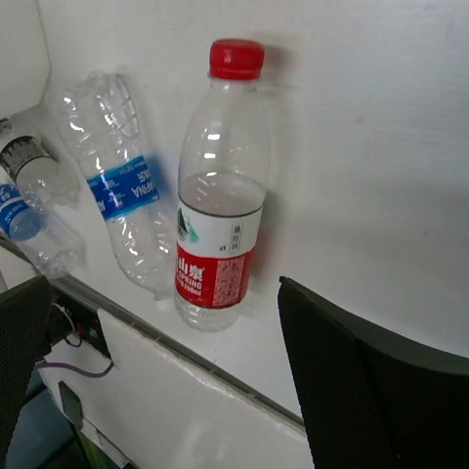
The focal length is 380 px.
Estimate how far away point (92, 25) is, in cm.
33.9
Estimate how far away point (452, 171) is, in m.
0.204
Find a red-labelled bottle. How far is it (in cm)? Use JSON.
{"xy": [226, 151], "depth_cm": 24.3}
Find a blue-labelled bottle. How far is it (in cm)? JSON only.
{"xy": [94, 114], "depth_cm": 33.3}
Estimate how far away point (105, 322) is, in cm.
60.7
